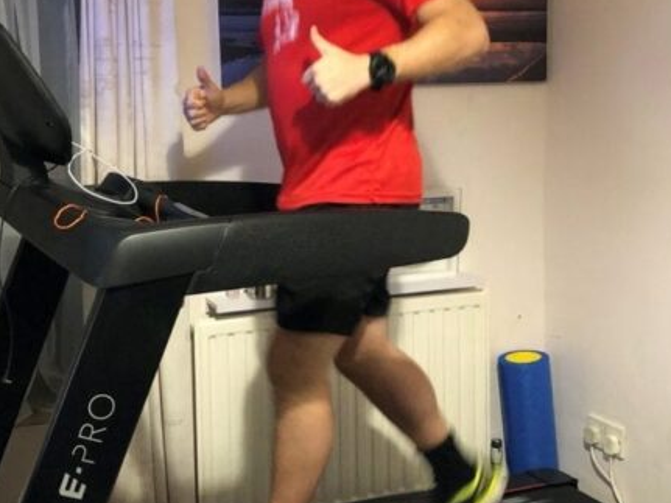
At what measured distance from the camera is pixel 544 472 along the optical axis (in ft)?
7.87

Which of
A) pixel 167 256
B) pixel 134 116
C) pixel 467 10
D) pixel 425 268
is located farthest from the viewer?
pixel 425 268

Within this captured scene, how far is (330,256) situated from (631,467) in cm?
138

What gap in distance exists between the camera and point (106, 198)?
1588 millimetres

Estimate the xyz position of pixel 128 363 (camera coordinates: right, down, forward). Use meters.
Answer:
(-0.29, 0.16, 1.29)

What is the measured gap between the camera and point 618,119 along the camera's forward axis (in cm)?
233

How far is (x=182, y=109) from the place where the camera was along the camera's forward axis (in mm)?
2090

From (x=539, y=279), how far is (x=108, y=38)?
1.38 m

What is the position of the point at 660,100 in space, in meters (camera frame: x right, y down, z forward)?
(0.77, -0.36, 2.19)

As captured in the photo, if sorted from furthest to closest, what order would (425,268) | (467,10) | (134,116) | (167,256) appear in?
(425,268) > (134,116) > (467,10) > (167,256)

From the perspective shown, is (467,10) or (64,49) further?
(64,49)

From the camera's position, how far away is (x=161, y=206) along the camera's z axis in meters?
1.53

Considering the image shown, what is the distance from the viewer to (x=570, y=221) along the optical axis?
2.54 meters

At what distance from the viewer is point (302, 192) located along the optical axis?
1696 mm

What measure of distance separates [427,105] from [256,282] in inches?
50.3

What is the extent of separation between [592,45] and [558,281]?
65 cm

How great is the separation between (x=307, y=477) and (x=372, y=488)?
796 millimetres

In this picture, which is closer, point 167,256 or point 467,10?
point 167,256

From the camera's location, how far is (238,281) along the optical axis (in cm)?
130

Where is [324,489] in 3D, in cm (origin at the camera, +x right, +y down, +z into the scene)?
(-3, 60, 237)

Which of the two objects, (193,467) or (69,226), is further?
(193,467)

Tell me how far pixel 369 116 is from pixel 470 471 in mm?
732

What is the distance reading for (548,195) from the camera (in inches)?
103
